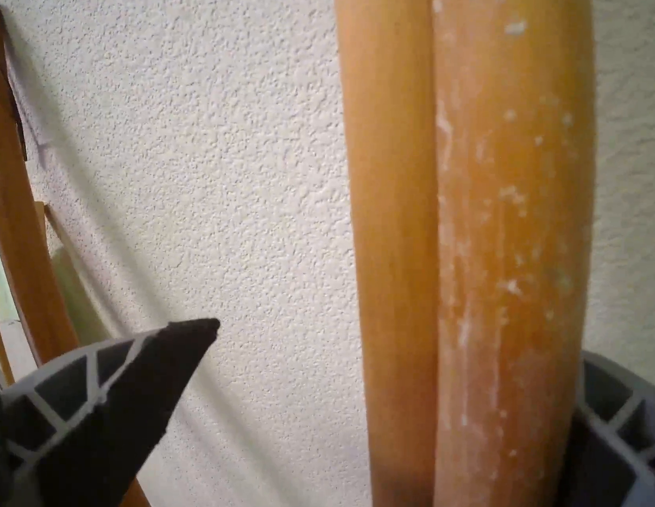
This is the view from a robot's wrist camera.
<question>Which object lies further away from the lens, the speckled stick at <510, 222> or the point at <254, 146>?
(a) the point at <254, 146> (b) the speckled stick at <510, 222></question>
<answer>a</answer>
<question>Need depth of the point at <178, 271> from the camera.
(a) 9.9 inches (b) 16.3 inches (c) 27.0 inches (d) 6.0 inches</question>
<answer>a</answer>
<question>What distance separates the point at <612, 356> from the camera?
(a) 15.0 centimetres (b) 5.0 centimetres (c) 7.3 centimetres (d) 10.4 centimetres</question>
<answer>a</answer>
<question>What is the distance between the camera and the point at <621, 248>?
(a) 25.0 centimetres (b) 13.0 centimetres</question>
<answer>b</answer>
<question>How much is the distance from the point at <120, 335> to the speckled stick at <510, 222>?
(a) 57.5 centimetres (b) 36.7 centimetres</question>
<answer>b</answer>
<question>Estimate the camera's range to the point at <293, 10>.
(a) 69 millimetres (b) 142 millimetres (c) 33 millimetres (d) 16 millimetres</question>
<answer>b</answer>
